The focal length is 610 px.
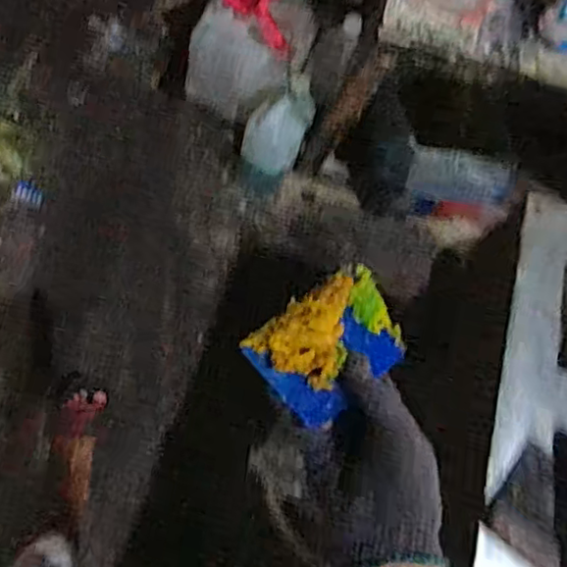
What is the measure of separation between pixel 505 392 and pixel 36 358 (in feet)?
3.488

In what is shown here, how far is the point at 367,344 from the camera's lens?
50.8cm

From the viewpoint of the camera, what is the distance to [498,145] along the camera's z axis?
4.799ft

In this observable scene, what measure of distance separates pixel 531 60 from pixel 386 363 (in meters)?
0.790

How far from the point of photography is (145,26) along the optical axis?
1754mm

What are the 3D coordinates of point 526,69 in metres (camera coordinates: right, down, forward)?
(0.394, -0.368, 1.085)

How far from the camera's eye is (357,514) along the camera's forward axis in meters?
0.465

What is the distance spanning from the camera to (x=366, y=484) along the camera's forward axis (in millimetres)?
467

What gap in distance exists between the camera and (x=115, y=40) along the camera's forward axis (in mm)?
1718

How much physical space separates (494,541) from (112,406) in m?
0.980

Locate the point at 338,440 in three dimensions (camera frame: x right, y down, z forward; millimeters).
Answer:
(34, 110, 481)

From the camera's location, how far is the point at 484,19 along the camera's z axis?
1068mm

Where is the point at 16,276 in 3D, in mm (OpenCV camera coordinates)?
(-658, -18, 1409)

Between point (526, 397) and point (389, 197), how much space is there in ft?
3.255

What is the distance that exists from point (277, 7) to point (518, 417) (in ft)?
3.754

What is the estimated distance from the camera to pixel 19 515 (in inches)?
52.73

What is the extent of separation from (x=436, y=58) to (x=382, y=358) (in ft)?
2.378

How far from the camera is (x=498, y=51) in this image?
1073 mm
